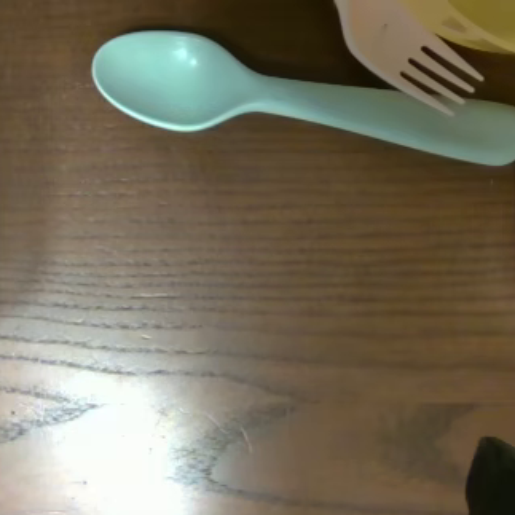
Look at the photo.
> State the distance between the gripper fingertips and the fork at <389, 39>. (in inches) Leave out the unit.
6.4
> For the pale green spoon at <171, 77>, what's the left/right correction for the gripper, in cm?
left 1.6
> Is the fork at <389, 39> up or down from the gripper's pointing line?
up
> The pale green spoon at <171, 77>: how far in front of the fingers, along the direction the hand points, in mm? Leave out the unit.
123
